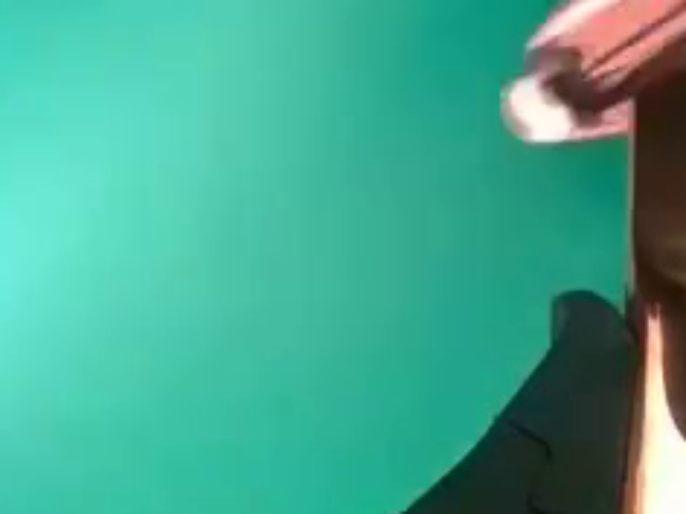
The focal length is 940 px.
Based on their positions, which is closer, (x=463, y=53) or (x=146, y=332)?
(x=463, y=53)

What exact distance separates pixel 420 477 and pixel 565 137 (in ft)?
0.23

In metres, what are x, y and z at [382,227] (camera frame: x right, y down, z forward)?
(0.006, -0.004, 0.146)

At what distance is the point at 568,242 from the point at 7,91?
0.09 m

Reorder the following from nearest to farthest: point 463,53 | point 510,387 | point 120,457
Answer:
point 463,53 → point 510,387 → point 120,457

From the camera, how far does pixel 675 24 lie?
88mm

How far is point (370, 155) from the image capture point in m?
0.14

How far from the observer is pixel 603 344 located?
8.7 centimetres

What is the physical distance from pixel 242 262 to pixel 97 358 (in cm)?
3.5

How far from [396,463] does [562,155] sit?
0.07 metres

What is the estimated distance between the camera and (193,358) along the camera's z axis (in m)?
0.17

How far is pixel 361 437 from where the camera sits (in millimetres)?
166

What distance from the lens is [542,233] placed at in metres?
0.14

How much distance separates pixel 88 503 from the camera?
0.628 feet

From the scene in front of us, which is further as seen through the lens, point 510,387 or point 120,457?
point 120,457

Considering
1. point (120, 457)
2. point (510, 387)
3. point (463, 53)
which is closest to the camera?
point (463, 53)

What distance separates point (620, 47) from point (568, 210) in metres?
0.04

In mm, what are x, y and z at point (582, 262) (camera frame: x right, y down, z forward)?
(35, 1, 137)

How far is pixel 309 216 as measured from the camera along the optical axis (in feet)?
0.49

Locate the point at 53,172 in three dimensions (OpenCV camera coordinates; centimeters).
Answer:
(-4.3, -1.3, 15.8)

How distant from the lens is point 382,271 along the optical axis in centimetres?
15.0

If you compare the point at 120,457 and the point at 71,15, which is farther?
the point at 120,457

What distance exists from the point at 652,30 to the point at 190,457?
12.0 cm
